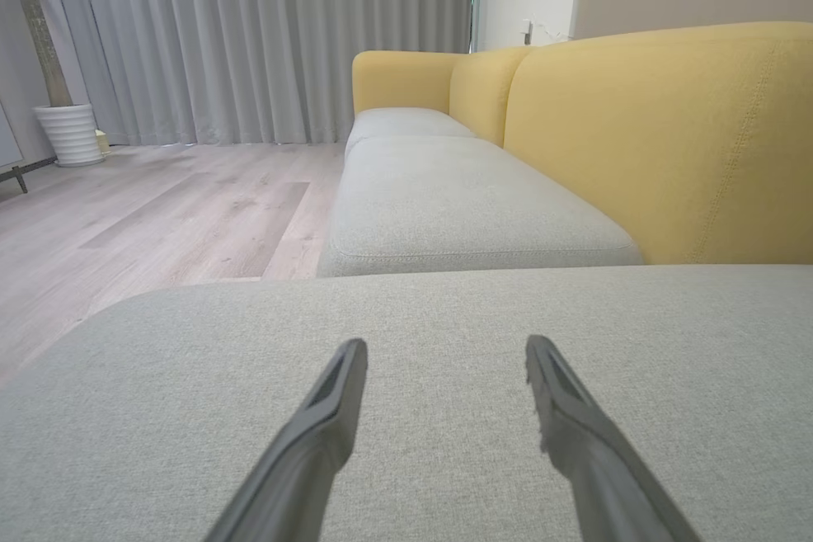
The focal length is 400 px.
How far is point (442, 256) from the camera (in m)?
0.638
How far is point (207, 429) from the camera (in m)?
0.263
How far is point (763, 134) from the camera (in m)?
0.566
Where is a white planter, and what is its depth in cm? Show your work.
Pixel: (70, 134)
Edge pixels: (50, 142), (96, 122)
Span in the image = √((96 − 50)² + (142 − 122)²) = 50 px
Real span ≈ 30.2 cm
Depth = focal length × real span / span in the image = 400 × 30.2 / 50 = 241.6 cm
